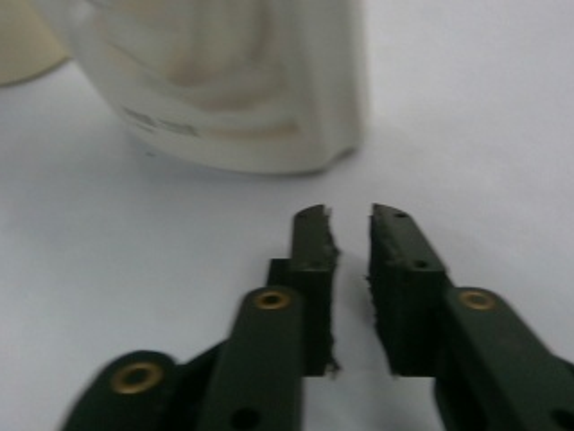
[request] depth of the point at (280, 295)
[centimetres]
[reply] about 7.2 centimetres
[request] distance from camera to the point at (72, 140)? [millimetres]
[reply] about 166 millimetres
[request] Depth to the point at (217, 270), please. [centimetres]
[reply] about 12.9 centimetres
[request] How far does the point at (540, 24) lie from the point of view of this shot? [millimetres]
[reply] about 157 millimetres
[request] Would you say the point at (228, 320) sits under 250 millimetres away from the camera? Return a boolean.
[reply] true
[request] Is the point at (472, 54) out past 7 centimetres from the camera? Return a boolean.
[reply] true
